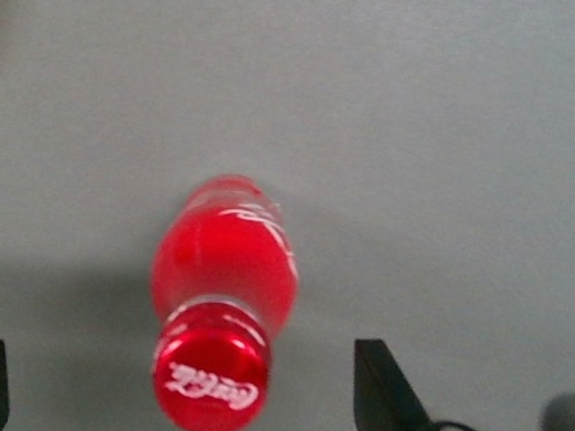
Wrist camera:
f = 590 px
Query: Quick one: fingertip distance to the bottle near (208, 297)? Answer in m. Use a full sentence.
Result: The bottle near (208, 297) lies roughly 0.036 m from the fingertips.
